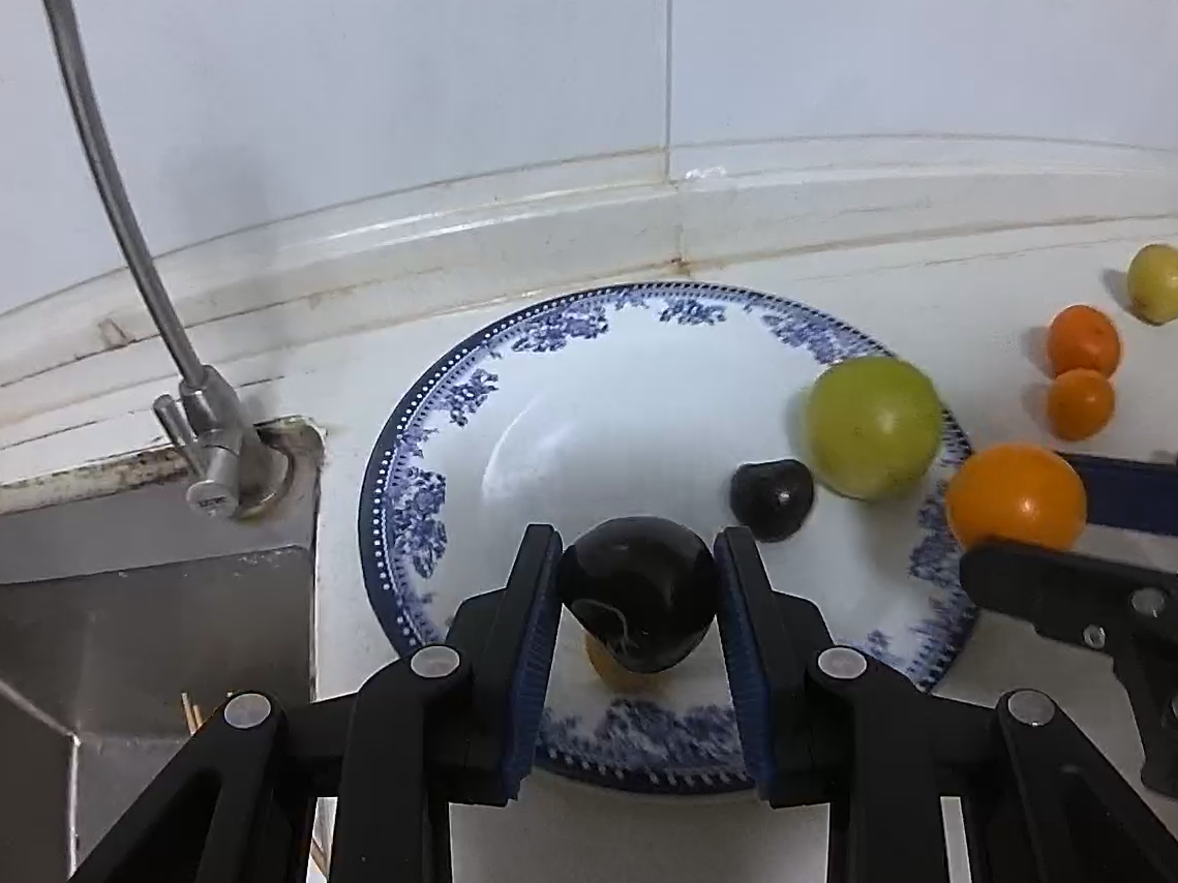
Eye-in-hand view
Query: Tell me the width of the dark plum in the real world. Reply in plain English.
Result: I'd put it at 0.027 m.
